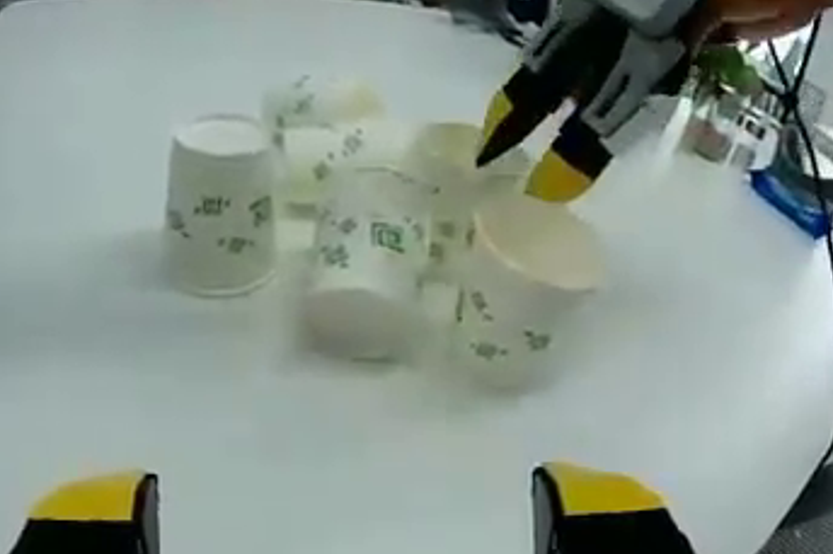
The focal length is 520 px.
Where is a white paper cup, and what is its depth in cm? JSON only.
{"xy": [369, 238], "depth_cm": 25.1}
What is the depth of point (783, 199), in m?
0.586
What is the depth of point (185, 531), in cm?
17.3
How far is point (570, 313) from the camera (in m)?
0.213
